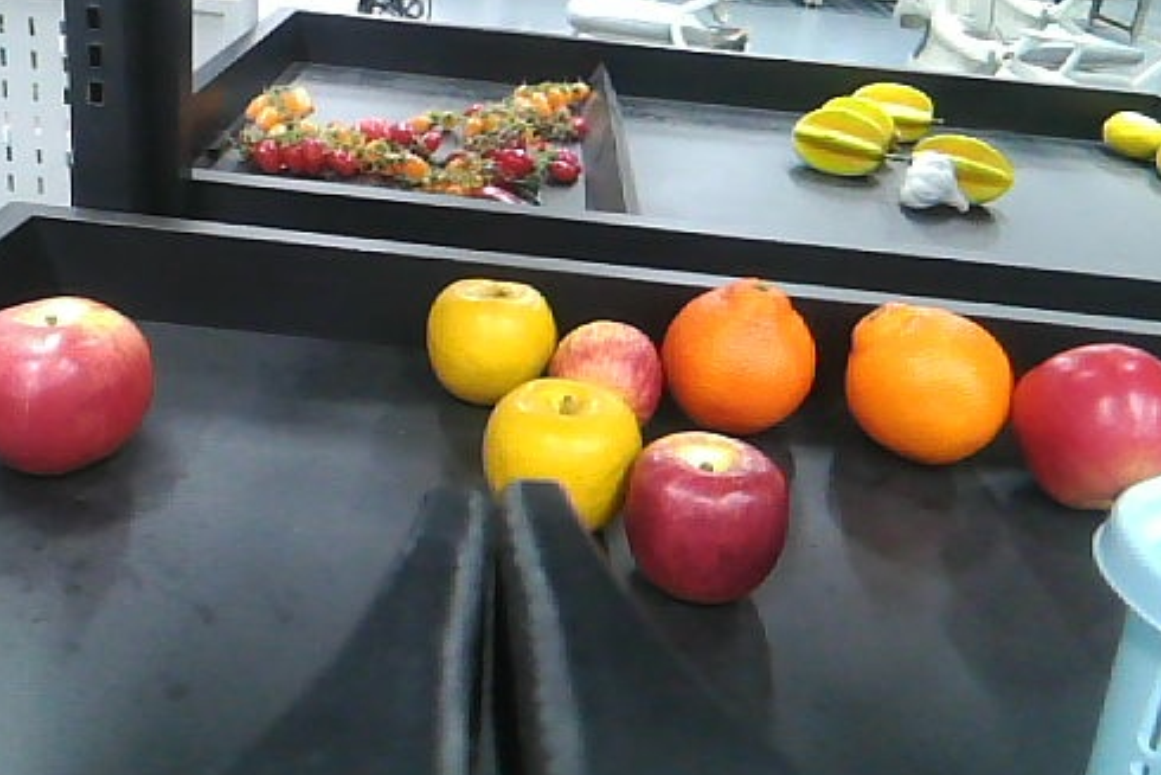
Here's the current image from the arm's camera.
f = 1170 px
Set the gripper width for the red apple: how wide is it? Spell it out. Eight centimetres.
